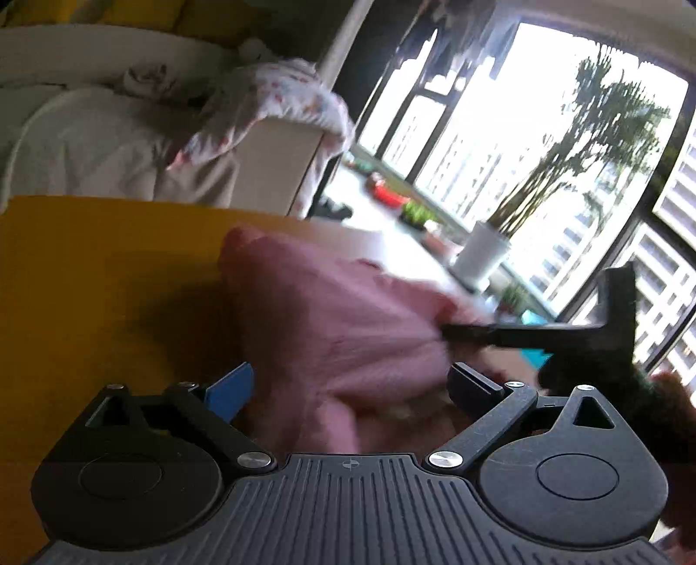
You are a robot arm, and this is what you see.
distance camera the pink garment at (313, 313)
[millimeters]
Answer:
Close to 197 millimeters.
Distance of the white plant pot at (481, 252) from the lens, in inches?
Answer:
It's 75.8 inches away.
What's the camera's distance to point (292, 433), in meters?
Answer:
0.139 meters, roughly.
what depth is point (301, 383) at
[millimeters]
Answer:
It's 165 millimeters away.
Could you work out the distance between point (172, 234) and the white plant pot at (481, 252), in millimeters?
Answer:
Roughly 1938 millimeters in a straight line.
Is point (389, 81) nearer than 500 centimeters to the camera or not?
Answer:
yes
